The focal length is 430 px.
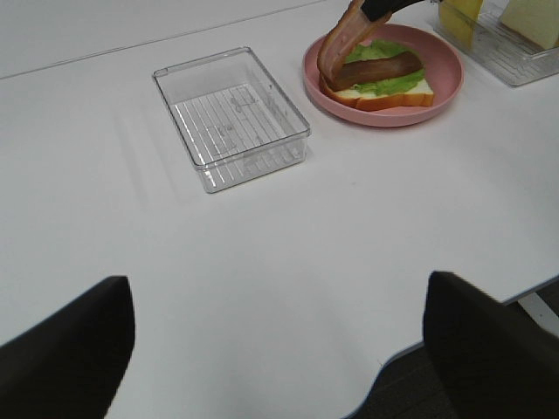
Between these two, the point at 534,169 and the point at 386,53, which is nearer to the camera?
the point at 534,169

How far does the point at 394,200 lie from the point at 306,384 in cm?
21.1

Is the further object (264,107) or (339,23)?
(264,107)

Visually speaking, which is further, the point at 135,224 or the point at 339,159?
the point at 339,159

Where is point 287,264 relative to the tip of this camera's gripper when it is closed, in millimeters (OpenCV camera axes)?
(10, 38, 289)

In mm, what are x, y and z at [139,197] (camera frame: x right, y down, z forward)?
(-151, 8, 471)

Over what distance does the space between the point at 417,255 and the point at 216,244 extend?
0.20 m

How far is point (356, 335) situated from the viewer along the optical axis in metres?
0.36

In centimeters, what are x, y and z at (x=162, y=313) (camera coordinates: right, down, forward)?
(-10.2, 10.9, 38.1)

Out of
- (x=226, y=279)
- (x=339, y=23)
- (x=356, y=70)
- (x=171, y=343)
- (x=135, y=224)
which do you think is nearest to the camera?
(x=171, y=343)

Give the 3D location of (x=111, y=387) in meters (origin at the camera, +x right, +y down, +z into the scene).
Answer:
(-0.040, 0.048, 0.106)

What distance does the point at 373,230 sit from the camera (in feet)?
1.42

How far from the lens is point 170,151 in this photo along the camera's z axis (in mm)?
518

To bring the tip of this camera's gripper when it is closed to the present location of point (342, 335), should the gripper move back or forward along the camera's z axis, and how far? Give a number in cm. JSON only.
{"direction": "forward", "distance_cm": 24.2}

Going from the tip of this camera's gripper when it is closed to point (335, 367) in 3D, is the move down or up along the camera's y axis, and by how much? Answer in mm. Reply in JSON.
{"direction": "down", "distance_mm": 110}

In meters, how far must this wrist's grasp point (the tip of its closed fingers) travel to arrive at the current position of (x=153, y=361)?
0.28

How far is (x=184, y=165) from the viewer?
19.77 inches

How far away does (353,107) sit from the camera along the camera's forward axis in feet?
1.79

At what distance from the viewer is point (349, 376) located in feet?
1.12

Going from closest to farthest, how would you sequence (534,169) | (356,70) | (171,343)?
(171,343)
(534,169)
(356,70)

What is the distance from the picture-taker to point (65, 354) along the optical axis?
3.34 inches

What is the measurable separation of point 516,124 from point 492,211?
0.504 feet

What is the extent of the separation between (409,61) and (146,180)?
14.32 inches

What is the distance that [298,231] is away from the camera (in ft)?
1.43

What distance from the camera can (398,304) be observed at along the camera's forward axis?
1.246ft

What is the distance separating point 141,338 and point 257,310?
0.10 m

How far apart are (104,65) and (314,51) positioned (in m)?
0.31
